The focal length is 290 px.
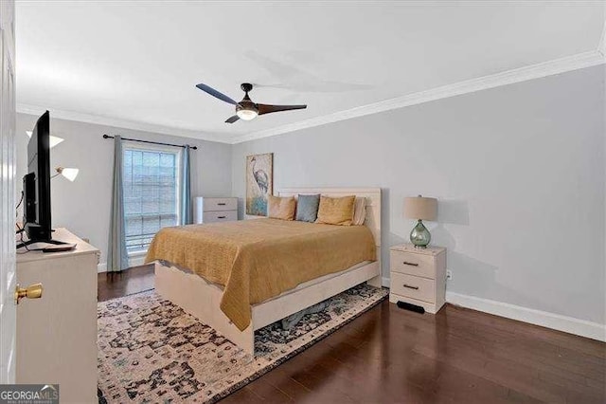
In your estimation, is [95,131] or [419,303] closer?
[419,303]

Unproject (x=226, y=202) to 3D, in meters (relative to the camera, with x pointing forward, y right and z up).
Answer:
(5.70, -1.51, -0.01)

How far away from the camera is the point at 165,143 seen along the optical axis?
516cm

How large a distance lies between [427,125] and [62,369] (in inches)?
147

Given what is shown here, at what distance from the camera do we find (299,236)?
2.83 m

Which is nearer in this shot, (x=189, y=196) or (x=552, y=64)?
(x=552, y=64)

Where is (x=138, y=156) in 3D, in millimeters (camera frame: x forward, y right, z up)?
(4930, -2818, 771)

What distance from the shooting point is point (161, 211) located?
17.3 feet

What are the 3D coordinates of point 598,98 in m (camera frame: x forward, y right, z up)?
(2.44, 2.51, 0.88)

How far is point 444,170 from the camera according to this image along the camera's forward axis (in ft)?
10.8

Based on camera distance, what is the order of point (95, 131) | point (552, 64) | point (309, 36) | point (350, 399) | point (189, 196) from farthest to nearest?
point (189, 196)
point (95, 131)
point (552, 64)
point (309, 36)
point (350, 399)

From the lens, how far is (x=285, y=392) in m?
1.83

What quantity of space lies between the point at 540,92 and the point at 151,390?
13.1 feet

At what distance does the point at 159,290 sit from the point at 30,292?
2796 millimetres

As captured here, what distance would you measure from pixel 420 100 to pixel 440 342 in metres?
2.62

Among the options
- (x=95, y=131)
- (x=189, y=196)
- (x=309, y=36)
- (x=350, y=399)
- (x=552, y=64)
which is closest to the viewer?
(x=350, y=399)

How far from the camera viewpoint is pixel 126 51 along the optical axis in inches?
94.3

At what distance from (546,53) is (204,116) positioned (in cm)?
404

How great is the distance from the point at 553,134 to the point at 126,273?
18.2ft

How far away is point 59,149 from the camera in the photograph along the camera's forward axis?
4098mm

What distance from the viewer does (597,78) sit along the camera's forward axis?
2445 millimetres

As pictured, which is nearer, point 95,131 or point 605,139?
point 605,139

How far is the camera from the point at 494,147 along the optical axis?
9.63 ft
